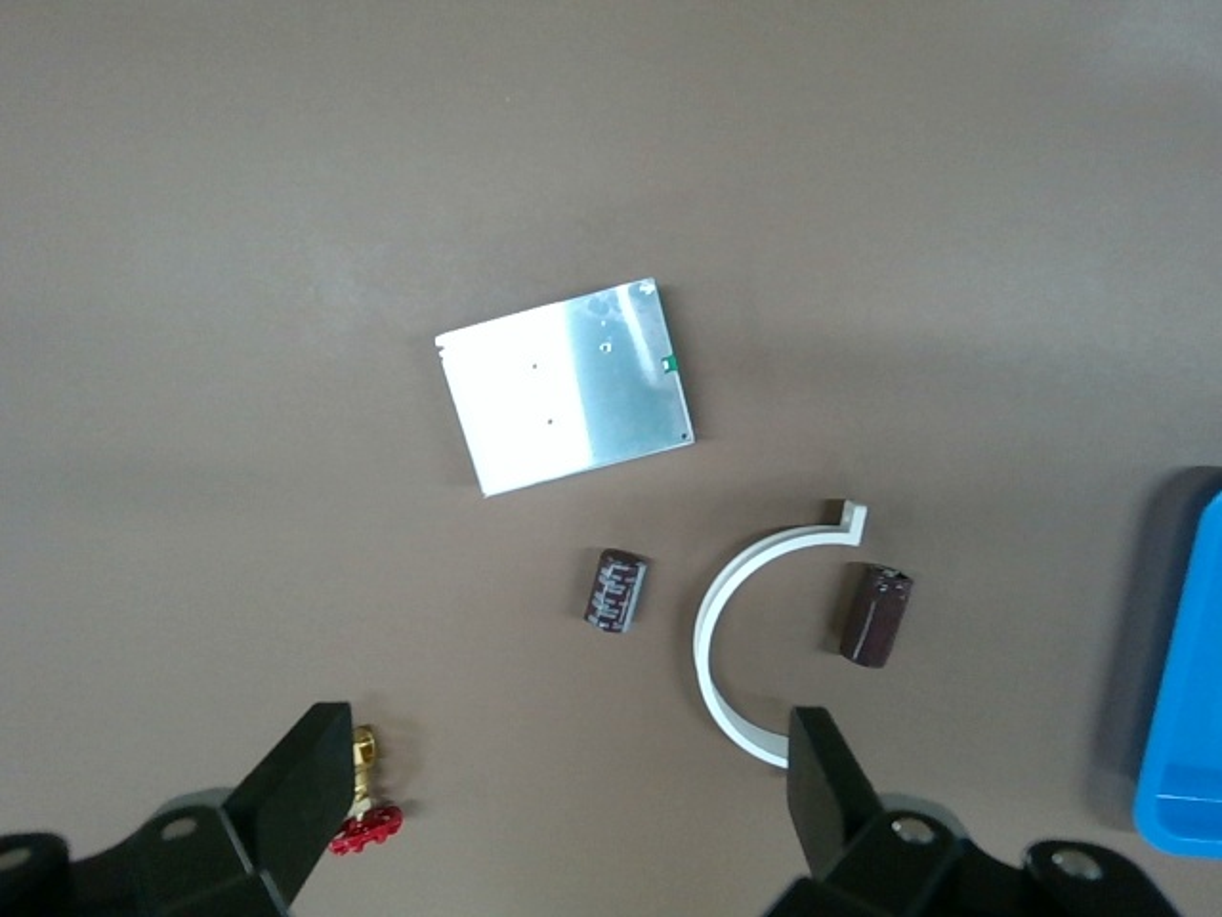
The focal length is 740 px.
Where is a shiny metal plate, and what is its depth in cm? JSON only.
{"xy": [562, 386], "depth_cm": 42.9}
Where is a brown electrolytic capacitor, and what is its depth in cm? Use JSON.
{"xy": [884, 591], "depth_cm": 46.4}
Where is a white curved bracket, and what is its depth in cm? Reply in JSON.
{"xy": [760, 744], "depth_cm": 49.0}
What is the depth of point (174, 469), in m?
0.479
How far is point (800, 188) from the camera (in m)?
0.444
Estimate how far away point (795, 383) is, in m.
0.466
